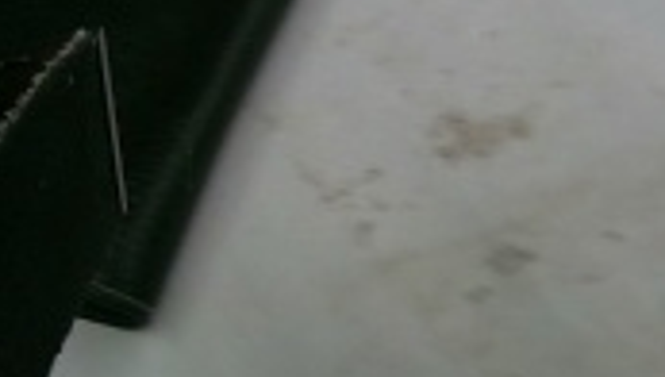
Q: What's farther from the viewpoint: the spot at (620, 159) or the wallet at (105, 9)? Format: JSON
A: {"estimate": "wallet at (105, 9)"}
